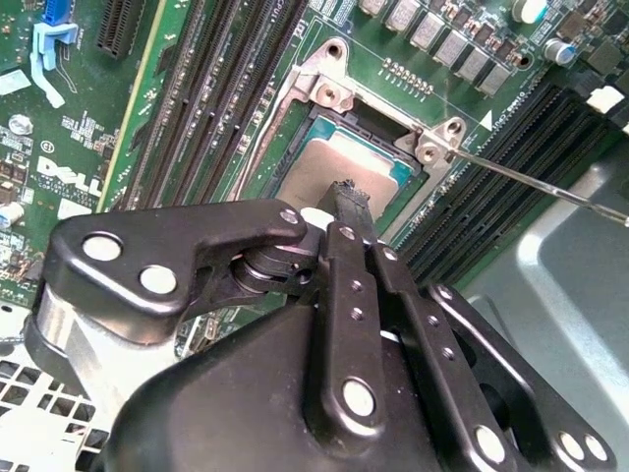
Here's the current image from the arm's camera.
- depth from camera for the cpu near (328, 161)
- 15.2 cm.
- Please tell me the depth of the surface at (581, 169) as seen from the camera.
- 16.6 cm.
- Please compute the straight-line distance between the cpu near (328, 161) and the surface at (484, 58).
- 6.5 cm.
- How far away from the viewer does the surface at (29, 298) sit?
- 20.3 cm.
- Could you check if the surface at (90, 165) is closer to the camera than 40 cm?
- Yes.
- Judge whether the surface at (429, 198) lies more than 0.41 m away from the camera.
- No.
